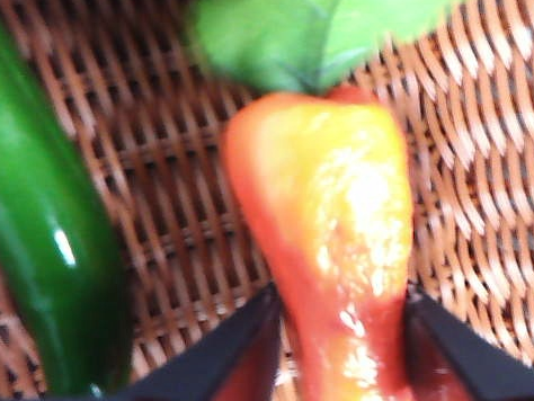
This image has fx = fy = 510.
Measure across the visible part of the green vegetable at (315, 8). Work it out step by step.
Actual size ≈ 6.1 cm
Edges: (193, 8), (446, 8)
Size in the image = 446 − 193 = 253 px
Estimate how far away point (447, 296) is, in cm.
15.2
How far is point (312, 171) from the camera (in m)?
0.100
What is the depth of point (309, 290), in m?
0.101
